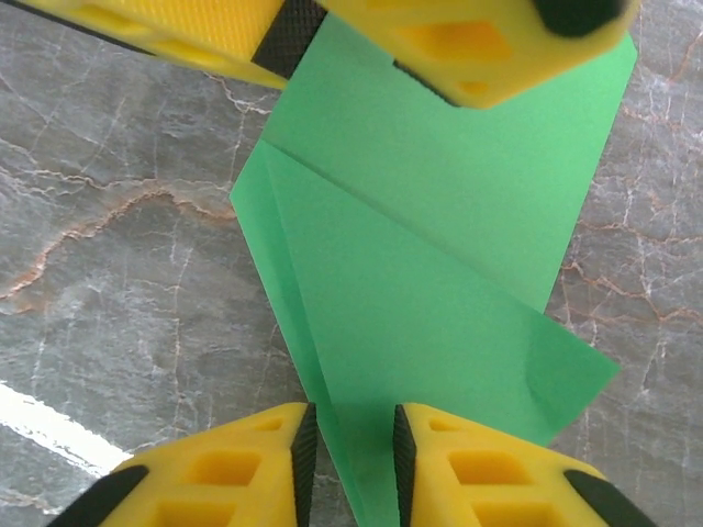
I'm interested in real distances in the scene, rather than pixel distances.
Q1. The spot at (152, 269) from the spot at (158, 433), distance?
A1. As the crow flies, the spot at (152, 269) to the spot at (158, 433) is 4.1 centimeters.

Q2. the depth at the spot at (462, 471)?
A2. Looking through the camera, the spot at (462, 471) is about 7.1 centimeters away.

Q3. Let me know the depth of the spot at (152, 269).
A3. The range from the camera to the spot at (152, 269) is 11.0 centimeters.

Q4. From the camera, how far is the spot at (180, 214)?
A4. The scene depth at the spot at (180, 214) is 11.3 centimeters.

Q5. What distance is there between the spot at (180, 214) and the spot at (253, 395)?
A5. From the spot at (180, 214) to the spot at (253, 395) it is 5.1 centimeters.

